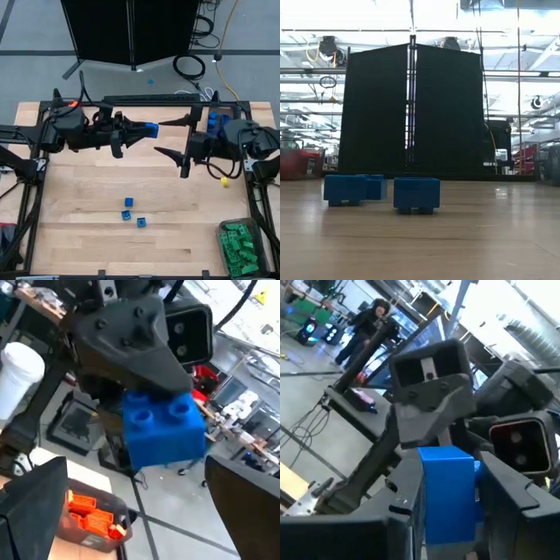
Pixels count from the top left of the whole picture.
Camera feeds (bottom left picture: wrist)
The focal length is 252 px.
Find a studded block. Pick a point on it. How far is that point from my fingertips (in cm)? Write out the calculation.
Where the fingertips would meet: pixel (136, 464), depth ≈ 10.9 cm
Studded block: pixel (162, 429), depth ≈ 10.5 cm
Ahead = object depth − fingertip depth = 10.5 − 10.9 = -0.4 cm
Right of the fingertips ≈ 1.0 cm
Down from the fingertips ≈ -1.5 cm
Distance = √(ahead² + right² + down²) = √((-0.4)² + 1.0² + (-1.5)²) = 1.8 cm
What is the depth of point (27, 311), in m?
2.472
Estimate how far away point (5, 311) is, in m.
2.306
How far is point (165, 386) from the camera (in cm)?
11.7
